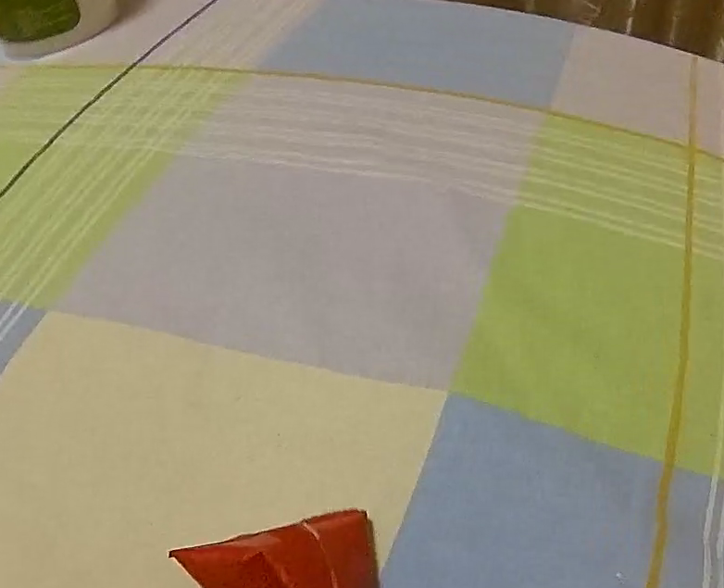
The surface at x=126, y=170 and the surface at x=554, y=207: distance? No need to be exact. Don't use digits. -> eighteen centimetres
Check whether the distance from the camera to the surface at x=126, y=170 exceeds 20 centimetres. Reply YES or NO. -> YES
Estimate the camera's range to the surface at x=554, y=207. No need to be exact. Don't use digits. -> twenty-seven centimetres
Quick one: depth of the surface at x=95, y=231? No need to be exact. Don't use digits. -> twenty-seven centimetres
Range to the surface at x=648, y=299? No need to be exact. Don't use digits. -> twenty-four centimetres
